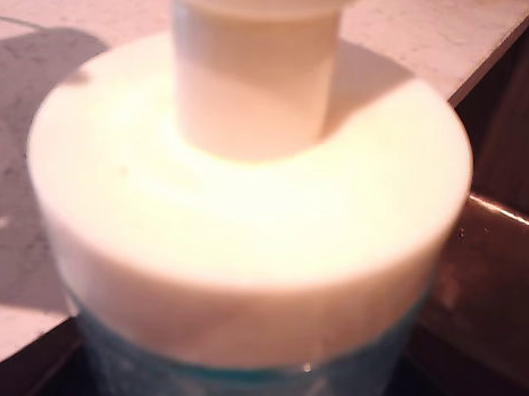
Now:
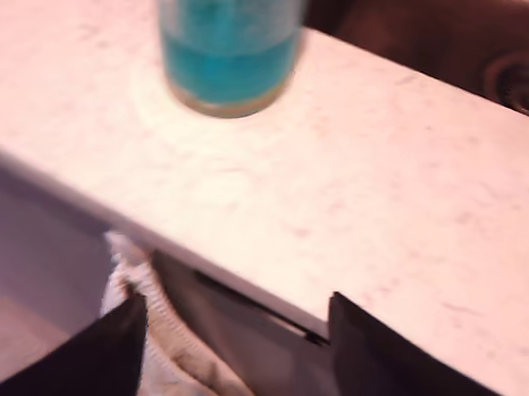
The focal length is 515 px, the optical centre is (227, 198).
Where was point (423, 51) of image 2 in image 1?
[511, 320]
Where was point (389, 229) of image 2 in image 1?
out of view
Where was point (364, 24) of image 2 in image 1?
[437, 275]
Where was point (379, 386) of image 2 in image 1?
on the gripper
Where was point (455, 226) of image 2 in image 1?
out of view
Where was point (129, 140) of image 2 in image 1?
out of view
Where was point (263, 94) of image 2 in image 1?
out of view
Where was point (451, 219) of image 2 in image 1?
out of view
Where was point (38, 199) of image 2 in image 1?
out of view
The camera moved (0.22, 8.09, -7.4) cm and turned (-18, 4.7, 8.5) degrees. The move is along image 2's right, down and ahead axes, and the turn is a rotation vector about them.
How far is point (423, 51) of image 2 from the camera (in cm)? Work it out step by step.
Same point in image 1: (511, 320)
Lens distortion: small
Corrected for the turn = (511, 320) rotated by (18, -4.7, -8.5) degrees = (458, 117)
Parallax in y = 117 - 51 = 66 px
Pixels from centre = 117 - 198 = -81 px
Depth = (focal length * move down - pixels from centre * move ahead) / parallax = (515 * 8.09 - (-81) * (-7.4)) / 66 = (4166.35 - 599.4) / 66 = 3566.95 / 66 = 54.0 cm
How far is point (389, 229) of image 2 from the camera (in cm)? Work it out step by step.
Same point in image 1: out of view, so can't triangulate
Depth: about 20.4 cm
